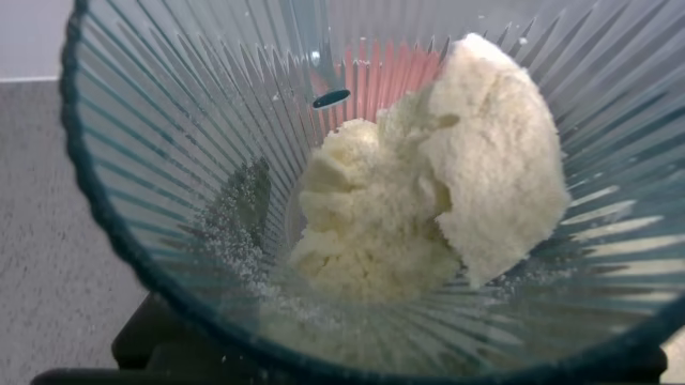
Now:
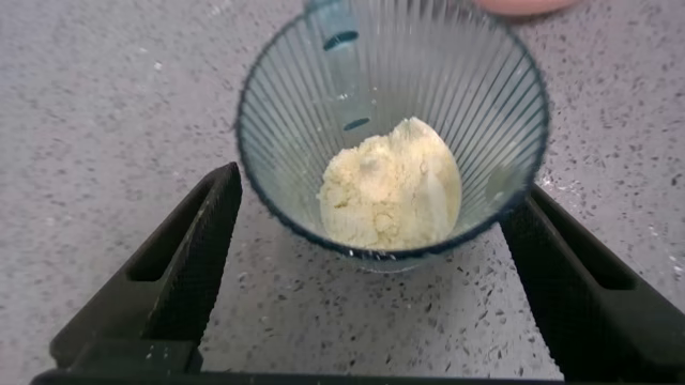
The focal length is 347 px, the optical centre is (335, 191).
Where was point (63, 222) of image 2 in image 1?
[86, 335]
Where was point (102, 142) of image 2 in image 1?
[115, 271]
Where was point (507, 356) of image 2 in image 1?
out of view
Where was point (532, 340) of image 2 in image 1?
out of view
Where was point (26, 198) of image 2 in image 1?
[56, 316]
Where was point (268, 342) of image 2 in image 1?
out of view
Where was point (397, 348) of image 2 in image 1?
out of view
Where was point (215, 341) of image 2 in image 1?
out of view
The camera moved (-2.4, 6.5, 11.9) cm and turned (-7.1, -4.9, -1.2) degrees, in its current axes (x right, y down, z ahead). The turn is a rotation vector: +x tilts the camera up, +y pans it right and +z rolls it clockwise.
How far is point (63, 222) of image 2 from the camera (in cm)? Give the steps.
In image 1: (86, 335)
Lens distortion: small
Corrected for the turn = (86, 335) rotated by (7.1, 4.9, 1.2) degrees = (135, 276)
Parallax in x = 135 − 63 = 72 px
Pixels from centre = 135 − 335 = -200 px
Depth = (focal length × move right − pixels from centre × move ahead) ÷ parallax = (347 × (-2.4) − (-200) × 11.9) ÷ 72 = (-832.8 − (-2380)) ÷ 72 = 1547.2 ÷ 72 = 21.5 cm
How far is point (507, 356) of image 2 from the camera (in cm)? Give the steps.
In image 1: out of view, so can't triangulate
Depth ≈ 16.3 cm
